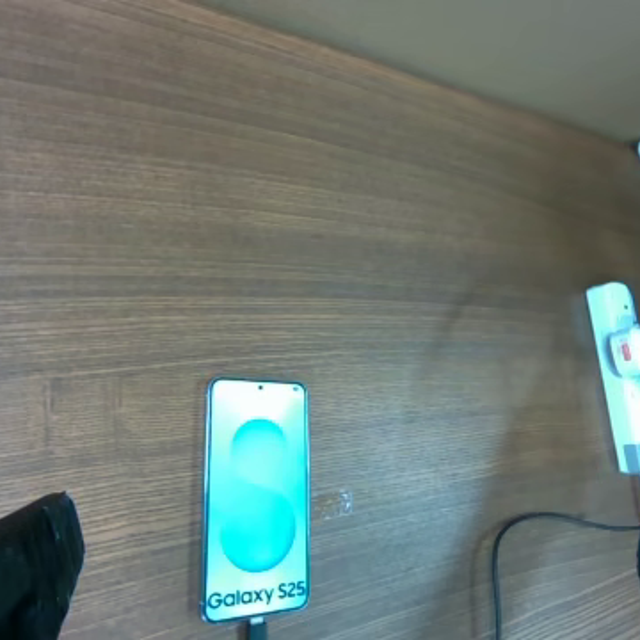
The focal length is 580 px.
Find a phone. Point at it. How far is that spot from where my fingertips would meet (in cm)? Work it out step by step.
Where the fingertips would meet: at (363, 526), depth ≈ 9.5 cm
Phone: at (255, 500), depth ≈ 36.5 cm
Forward = object depth − fingertip depth = 36.5 − 9.5 = 27.0 cm
Right of the fingertips ≈ -7.1 cm
Down from the fingertips ≈ 7.9 cm
Distance = √(forward² + right² + down²) = √(27.0² + (-7.1)² + 7.9²) = 29.0 cm
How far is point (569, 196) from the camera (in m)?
0.669
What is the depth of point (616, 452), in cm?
60.6
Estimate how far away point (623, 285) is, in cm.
63.8
